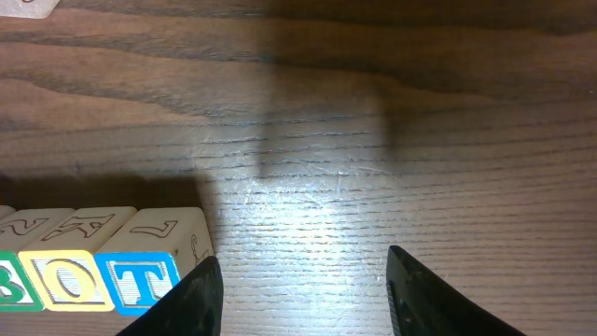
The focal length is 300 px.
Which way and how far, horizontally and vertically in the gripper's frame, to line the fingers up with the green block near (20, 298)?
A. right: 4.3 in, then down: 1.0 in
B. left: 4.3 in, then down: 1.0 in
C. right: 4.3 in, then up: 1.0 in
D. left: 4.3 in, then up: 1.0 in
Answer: B
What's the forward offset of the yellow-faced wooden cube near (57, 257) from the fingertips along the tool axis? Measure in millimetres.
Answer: 12 mm
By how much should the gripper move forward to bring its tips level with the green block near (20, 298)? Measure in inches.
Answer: 0.5 in
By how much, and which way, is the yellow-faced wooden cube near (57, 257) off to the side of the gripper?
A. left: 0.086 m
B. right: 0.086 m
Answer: A
